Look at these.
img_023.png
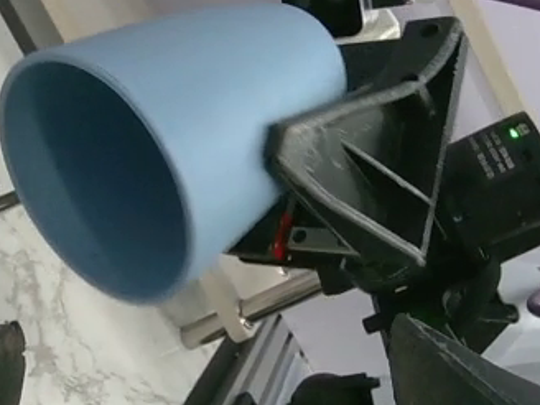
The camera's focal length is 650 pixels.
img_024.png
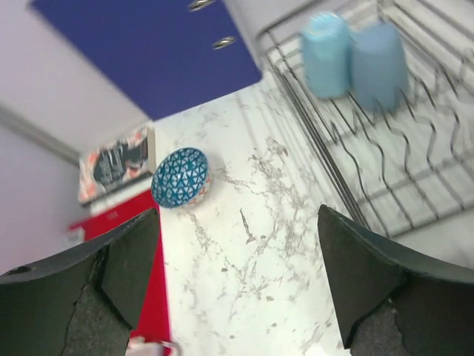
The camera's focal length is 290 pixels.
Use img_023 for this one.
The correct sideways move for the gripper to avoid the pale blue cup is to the right.
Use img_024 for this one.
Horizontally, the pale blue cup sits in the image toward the right.
